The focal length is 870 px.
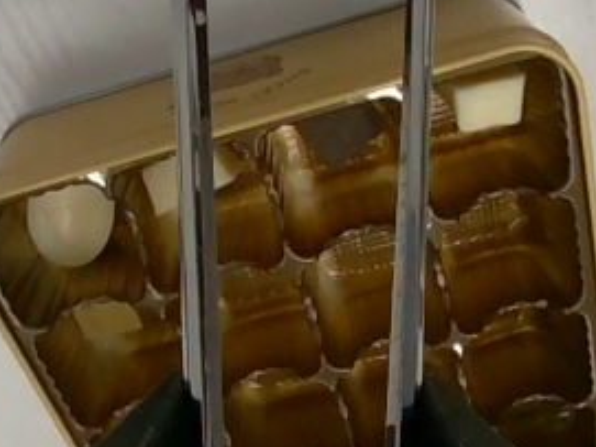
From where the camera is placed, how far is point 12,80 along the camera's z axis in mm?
282

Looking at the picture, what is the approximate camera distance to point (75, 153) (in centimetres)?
24.7

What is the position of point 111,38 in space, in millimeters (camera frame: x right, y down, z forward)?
(-59, -58, 277)

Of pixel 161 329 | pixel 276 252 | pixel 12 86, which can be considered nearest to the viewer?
pixel 276 252

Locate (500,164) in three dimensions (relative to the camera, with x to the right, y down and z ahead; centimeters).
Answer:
(6.2, -1.8, 26.4)

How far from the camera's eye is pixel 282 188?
266mm

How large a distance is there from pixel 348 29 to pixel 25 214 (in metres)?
0.12

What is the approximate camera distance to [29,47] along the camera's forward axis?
27.7cm

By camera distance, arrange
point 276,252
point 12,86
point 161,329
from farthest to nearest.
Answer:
1. point 161,329
2. point 12,86
3. point 276,252

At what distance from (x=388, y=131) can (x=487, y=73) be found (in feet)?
0.13

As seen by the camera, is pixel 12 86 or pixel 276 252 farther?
pixel 12 86

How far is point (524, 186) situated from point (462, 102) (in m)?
0.03

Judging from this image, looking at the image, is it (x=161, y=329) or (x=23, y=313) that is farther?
(x=161, y=329)

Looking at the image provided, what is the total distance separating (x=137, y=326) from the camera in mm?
302

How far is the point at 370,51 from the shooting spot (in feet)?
0.82

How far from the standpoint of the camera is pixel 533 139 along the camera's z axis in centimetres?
26.4

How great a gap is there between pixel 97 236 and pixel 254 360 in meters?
0.07

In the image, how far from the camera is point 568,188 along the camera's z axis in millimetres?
251

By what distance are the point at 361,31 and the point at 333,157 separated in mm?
39

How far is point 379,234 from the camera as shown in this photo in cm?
26.9

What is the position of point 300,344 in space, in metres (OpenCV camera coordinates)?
(0.001, 0.040, 0.286)

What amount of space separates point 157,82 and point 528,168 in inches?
4.71
